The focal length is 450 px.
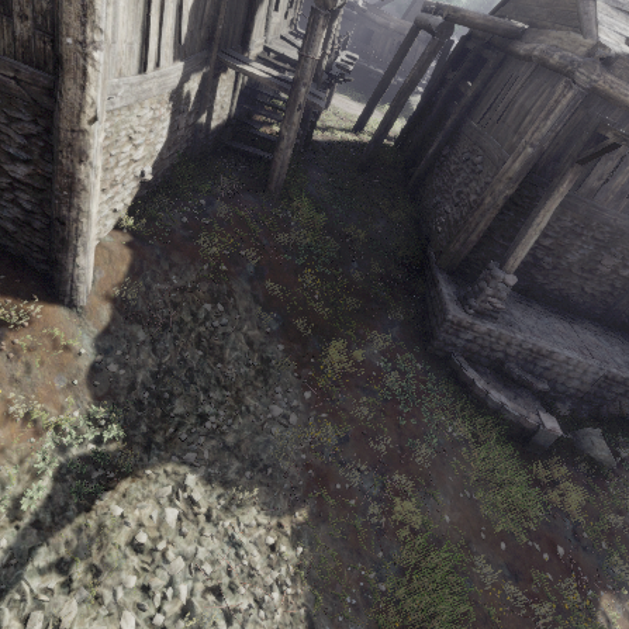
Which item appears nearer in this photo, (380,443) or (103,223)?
(103,223)

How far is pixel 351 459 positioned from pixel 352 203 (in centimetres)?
822

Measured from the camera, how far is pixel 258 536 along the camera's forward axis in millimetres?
7021

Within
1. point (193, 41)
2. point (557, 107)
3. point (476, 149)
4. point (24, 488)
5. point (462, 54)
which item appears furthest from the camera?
point (462, 54)

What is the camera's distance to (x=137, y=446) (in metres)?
7.08

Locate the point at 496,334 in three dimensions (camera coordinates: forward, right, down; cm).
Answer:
(1034, 411, 39)

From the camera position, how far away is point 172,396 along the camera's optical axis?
7.76 metres

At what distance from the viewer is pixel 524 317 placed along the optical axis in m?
11.6

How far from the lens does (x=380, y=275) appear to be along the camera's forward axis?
39.8 feet

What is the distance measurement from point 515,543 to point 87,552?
22.8ft

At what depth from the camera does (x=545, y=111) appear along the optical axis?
31.6ft

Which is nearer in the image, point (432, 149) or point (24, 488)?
point (24, 488)

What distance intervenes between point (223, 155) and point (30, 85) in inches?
280

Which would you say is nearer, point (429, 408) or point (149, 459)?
point (149, 459)

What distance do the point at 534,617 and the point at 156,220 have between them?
930 cm

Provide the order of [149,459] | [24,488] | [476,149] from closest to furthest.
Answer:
[24,488] < [149,459] < [476,149]

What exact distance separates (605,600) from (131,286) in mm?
9837

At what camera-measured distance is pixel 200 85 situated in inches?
370

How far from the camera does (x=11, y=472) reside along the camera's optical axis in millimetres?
5807

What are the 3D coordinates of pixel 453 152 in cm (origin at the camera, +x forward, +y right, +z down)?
(1386, 445, -521)

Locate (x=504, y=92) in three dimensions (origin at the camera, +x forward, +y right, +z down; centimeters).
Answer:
(1194, 532, -625)

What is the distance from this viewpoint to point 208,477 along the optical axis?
23.8 feet

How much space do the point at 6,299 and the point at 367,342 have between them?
691 cm
